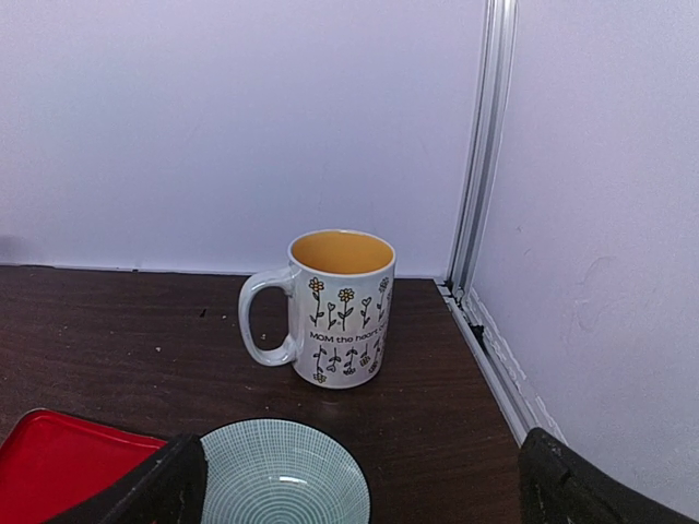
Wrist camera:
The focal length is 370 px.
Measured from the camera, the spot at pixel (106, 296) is 40 cm away.
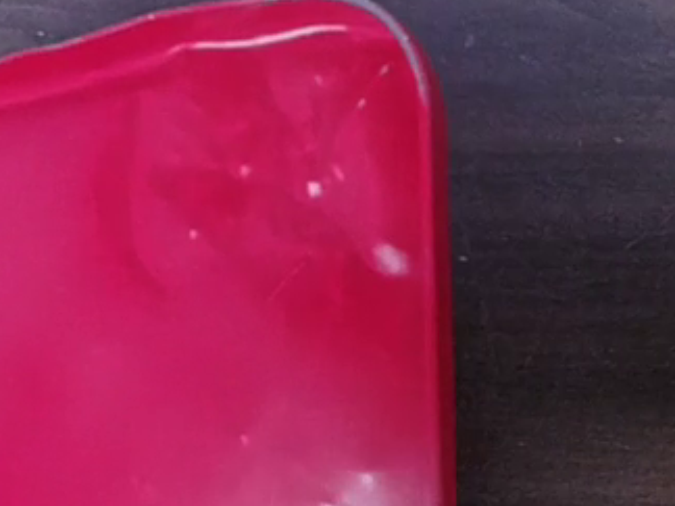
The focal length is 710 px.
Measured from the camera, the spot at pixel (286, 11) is 14 cm away.
